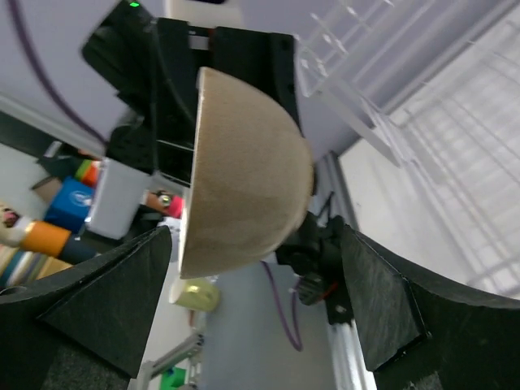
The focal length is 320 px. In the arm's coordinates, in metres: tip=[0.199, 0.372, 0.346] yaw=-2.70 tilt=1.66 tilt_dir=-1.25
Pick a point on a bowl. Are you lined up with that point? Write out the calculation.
Bowl: at (244, 187)
Going straight down, the gripper lands at: (254, 232)
Offset right in the picture ≈ 0.017 m, after correcting for the viewing angle (in raw pixels, the point is left of the landing spot)
Offset up in the picture ≈ 0.004 m
Picture right, in the arm's axes = (cos(yaw), sin(yaw)) = (cos(-2.70), sin(-2.70)) = (-0.904, -0.427)
Picture up, in the arm's axes = (-sin(yaw), cos(yaw)) = (0.427, -0.904)
Move = offset right * picture right + offset up * picture up = 0.017 * (-0.904, -0.427) + 0.004 * (0.427, -0.904) = (-0.014, -0.011) m
Target = tip + move = (0.199, 0.372) + (-0.014, -0.011) = (0.185, 0.361) m
Length of the move = sqrt((-0.014)^2 + (-0.011)^2) = 0.018 m
Lined up (within 0.02 m)? 0.018 < 0.02, so yes
